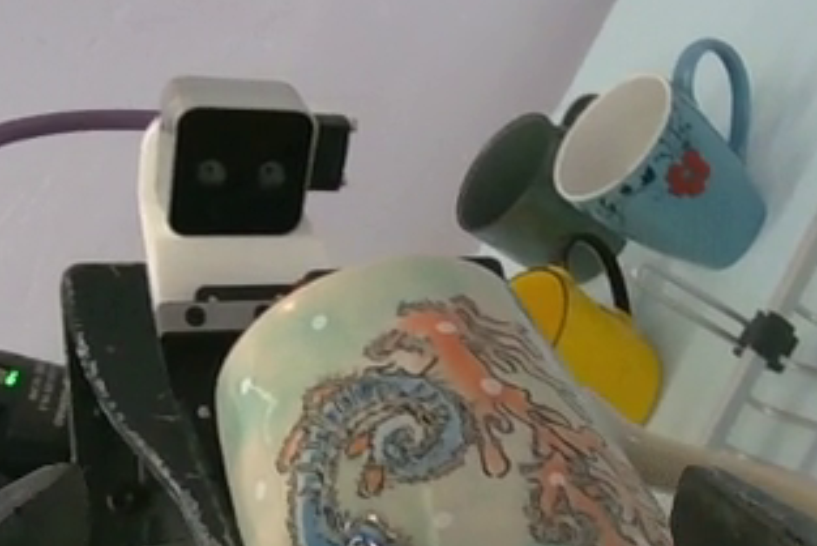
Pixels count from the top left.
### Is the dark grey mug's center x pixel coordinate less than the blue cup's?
yes

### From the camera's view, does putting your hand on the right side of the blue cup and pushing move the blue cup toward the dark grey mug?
yes

